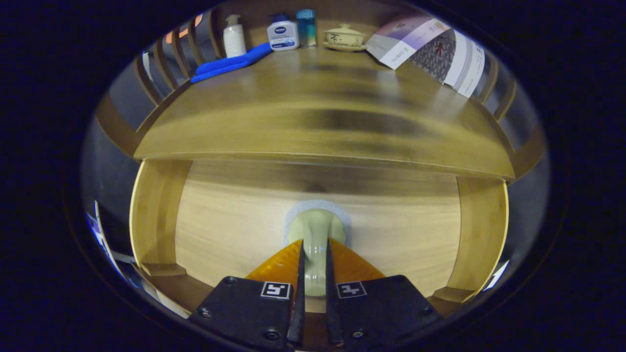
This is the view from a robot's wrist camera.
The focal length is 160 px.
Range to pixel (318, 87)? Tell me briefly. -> Around 132 mm.
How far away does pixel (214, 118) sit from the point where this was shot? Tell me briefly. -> Estimated at 119 mm.
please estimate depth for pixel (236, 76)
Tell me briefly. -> It's 163 mm away.
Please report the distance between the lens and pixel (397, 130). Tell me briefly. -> I'd estimate 108 mm.
